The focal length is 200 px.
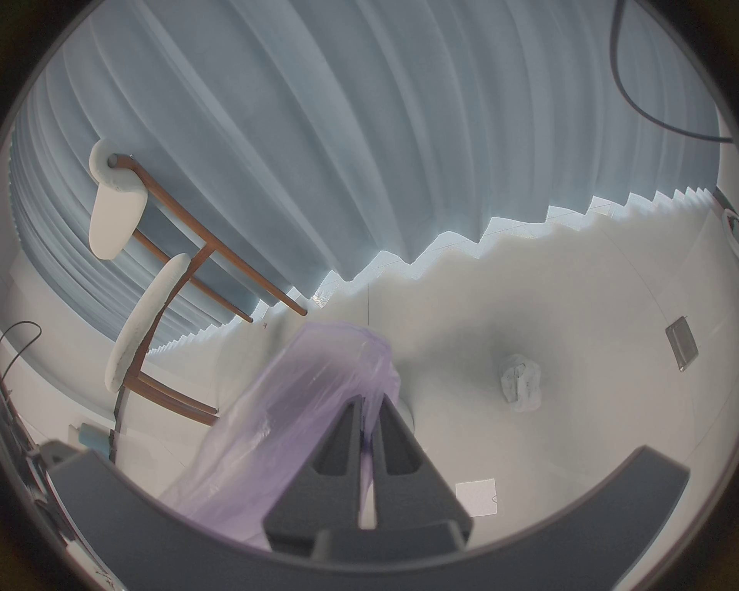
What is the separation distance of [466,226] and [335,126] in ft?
1.351

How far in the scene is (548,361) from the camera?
30.3 cm

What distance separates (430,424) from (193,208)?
0.755 meters

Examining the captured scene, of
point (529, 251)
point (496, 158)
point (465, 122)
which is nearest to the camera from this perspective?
point (465, 122)

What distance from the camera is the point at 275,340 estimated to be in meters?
0.694

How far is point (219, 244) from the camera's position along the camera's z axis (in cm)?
42.9

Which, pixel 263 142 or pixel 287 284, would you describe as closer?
pixel 263 142

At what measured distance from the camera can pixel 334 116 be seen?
11.34 inches

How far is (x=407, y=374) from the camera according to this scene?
0.431 meters

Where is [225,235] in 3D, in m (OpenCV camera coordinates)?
(-0.411, -0.174, 0.481)

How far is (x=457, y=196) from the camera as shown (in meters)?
0.444

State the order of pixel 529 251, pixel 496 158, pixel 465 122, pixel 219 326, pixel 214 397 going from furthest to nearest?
1. pixel 219 326
2. pixel 214 397
3. pixel 529 251
4. pixel 496 158
5. pixel 465 122

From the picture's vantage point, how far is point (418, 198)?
18.65 inches

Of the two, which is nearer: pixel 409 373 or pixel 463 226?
pixel 409 373

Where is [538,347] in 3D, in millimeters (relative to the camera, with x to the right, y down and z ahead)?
(351, 106, 328)

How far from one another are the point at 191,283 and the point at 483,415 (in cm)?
106.6

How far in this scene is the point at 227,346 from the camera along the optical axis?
0.821m

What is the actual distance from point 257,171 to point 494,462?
2.400 feet

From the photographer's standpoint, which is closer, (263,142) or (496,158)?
(263,142)

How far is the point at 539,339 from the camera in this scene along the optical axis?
0.334 metres

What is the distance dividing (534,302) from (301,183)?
603 millimetres

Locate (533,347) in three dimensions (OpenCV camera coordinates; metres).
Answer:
(0.341, 0.106, 0.334)

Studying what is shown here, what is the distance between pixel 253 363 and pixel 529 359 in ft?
2.786
